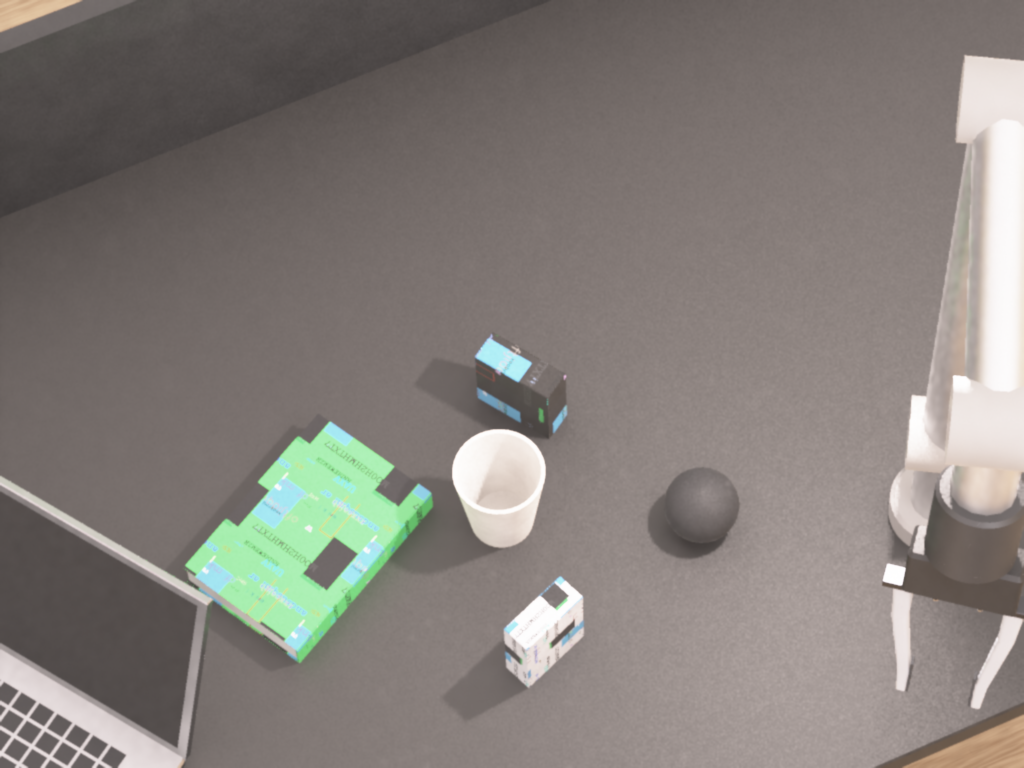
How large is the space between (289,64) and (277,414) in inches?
13.10

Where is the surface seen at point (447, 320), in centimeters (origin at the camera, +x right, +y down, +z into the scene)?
(-5.9, -5.8, 353.5)

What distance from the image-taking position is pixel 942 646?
11.101 ft

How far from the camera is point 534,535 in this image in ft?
11.284

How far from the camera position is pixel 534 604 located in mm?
3314

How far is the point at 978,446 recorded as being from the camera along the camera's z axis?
8.973 ft

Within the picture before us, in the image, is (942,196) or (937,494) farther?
(942,196)

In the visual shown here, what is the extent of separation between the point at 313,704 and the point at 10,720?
26.3 centimetres

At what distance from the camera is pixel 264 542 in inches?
134.27

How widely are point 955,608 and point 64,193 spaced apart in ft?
2.991

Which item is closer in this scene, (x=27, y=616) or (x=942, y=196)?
(x=27, y=616)

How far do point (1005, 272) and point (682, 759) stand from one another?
0.739 metres

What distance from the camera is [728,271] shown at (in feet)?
11.646

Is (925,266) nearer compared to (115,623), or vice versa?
(115,623)

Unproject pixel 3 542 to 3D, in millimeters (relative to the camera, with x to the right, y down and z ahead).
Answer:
(-432, 135, 3285)

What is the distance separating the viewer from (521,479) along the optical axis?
3.426m

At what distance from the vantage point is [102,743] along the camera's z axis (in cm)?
335.0

